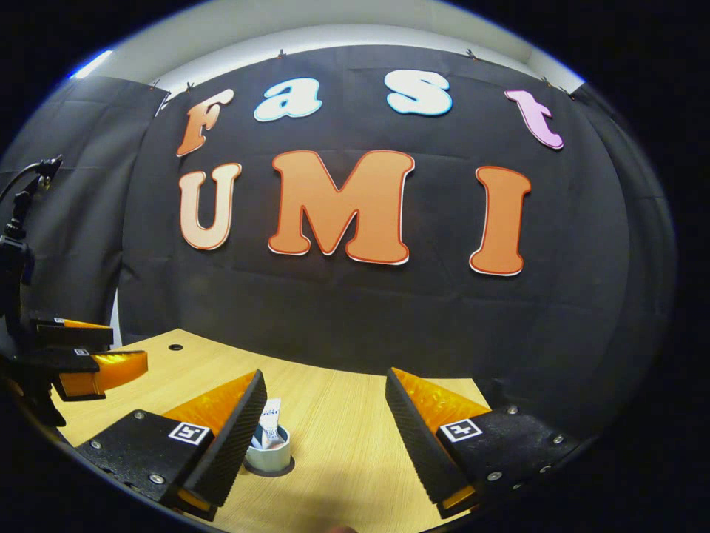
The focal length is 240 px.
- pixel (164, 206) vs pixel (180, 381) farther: pixel (164, 206)
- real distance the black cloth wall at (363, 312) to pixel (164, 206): 82.2 centimetres
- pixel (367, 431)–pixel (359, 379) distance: 20.9 centimetres
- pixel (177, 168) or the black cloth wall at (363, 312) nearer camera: the black cloth wall at (363, 312)
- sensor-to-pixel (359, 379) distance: 58.7 centimetres
